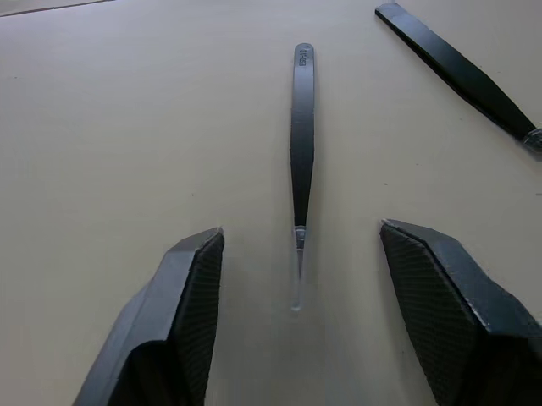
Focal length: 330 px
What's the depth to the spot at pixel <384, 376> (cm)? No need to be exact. I'd estimate 8cm.
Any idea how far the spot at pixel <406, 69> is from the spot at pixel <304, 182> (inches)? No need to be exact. approx 3in
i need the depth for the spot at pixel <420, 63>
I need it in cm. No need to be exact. Close to 15cm.
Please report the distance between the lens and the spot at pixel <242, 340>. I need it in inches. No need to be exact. 3in.
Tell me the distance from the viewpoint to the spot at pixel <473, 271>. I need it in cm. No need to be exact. 6cm, roughly.
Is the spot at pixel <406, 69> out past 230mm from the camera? No.
